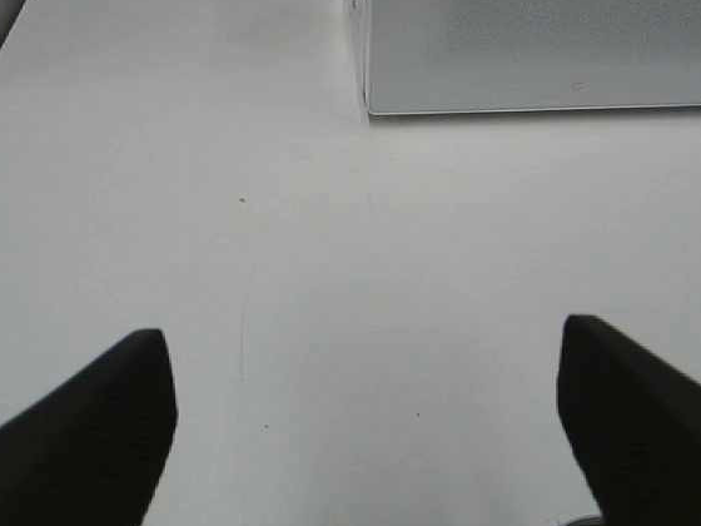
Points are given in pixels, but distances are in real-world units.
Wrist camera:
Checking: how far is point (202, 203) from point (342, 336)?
16.4 centimetres
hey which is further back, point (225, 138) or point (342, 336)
Point (225, 138)
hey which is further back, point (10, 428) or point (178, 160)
Point (178, 160)
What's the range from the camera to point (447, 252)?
46.1 centimetres
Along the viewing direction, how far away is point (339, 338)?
41.8 centimetres
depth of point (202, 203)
49.2 centimetres
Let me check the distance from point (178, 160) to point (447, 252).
23.8 centimetres
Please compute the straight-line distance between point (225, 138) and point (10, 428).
47.3 centimetres
